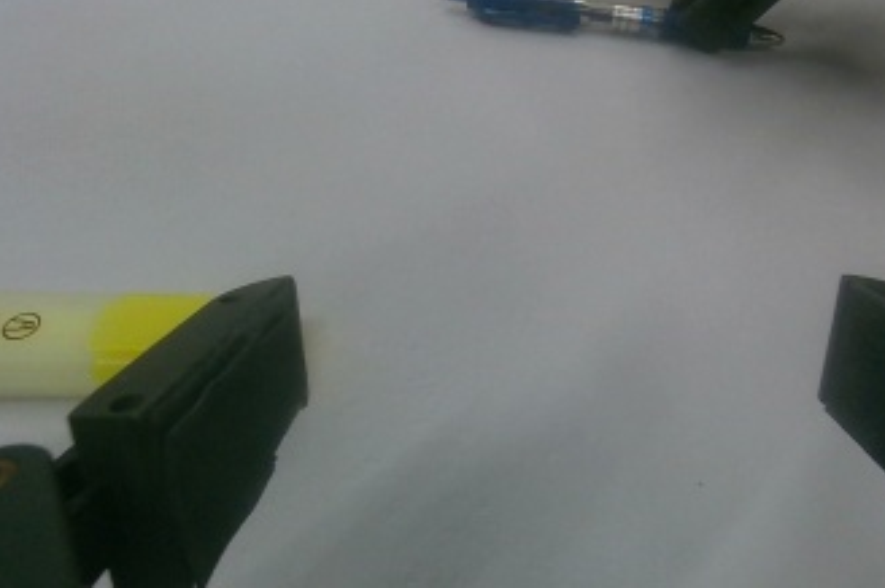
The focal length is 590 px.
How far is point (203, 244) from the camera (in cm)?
16.4
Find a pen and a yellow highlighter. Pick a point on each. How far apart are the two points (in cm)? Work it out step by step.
Pen: at (522, 9), depth: about 25.1 cm
Yellow highlighter: at (22, 343), depth: about 12.6 cm
Difference in the image plane: about 17.0 cm
Depth difference = 25.1 - 12.6 = 12.5 cm
Distance = sqrt(difference in the image plane^2 + depth difference^2) = sqrt(17.0^2 + 12.5^2) = 21.1 cm
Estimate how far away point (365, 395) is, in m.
0.138
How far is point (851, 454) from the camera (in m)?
0.137
